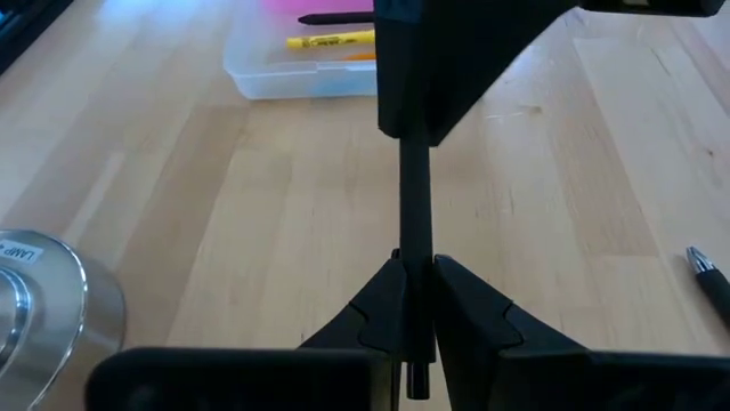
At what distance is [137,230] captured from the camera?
9.69 inches

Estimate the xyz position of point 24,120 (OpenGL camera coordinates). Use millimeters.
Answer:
(-290, 75, -308)

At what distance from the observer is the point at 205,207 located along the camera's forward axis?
0.255 m

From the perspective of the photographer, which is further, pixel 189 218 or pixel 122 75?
pixel 122 75

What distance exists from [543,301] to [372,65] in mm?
199

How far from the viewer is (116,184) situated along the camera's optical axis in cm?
26.8

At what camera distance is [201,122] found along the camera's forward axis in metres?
0.296

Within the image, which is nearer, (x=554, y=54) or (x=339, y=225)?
(x=339, y=225)

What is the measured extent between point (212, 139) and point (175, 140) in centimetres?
2.9

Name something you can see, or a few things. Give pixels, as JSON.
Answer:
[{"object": "clear supply box", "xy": [308, 64]}]

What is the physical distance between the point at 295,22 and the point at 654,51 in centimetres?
32.1

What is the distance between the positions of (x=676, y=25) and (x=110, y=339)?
0.516 meters

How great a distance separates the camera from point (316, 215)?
25.0 centimetres

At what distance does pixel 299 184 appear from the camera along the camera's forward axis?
0.263 metres

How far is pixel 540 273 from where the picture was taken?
0.215 meters

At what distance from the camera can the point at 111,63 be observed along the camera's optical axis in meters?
0.339

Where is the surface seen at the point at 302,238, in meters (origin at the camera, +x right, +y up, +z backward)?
(-0.043, -0.019, -0.242)

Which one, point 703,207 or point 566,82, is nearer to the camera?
point 703,207
